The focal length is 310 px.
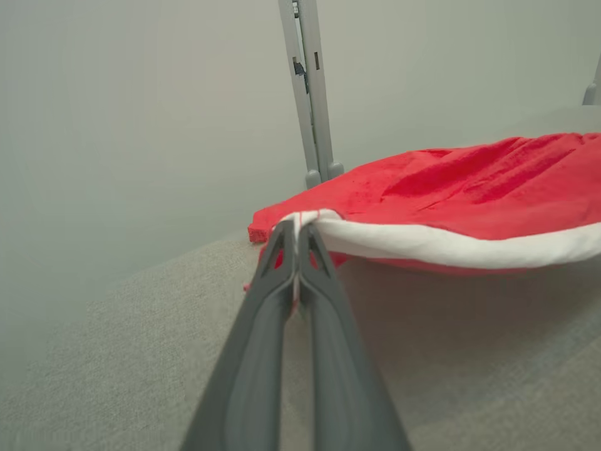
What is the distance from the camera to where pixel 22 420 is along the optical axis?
0.704 ft

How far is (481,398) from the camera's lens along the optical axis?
185 mm

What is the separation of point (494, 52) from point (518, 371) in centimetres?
94.1

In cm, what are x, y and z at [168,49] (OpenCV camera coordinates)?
(-23.8, -31.9, 52.8)

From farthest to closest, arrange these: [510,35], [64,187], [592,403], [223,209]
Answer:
1. [510,35]
2. [223,209]
3. [64,187]
4. [592,403]

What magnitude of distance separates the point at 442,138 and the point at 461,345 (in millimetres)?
826

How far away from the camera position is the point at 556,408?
0.17 metres

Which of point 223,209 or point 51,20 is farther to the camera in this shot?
point 223,209

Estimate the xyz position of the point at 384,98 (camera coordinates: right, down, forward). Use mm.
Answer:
(208, -318, 761)

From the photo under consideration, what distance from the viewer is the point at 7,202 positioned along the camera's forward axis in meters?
0.52

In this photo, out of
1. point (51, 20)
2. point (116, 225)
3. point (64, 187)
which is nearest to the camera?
point (51, 20)

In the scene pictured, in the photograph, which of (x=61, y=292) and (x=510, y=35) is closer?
(x=61, y=292)

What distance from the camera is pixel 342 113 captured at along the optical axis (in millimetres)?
734

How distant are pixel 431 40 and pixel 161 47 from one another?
0.62 meters

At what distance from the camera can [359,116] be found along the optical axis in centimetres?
75.8

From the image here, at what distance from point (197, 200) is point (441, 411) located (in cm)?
61.2

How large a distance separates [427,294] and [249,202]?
551 millimetres

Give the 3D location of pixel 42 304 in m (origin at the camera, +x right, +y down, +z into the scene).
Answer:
(-0.562, 0.173, 0.630)

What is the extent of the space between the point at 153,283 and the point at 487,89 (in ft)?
3.30

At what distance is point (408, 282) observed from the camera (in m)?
0.27

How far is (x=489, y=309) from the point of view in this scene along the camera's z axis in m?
0.23

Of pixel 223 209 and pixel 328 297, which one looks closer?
pixel 328 297

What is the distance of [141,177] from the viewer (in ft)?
1.99
